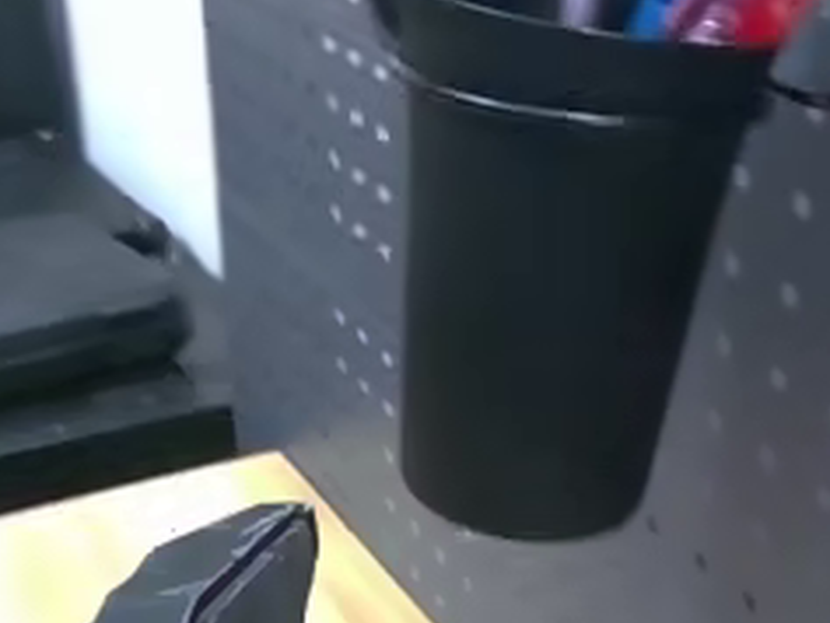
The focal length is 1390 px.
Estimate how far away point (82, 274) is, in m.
1.054
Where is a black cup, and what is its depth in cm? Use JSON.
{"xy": [572, 159], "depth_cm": 27.4}
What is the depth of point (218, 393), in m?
1.020
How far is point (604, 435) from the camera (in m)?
0.312
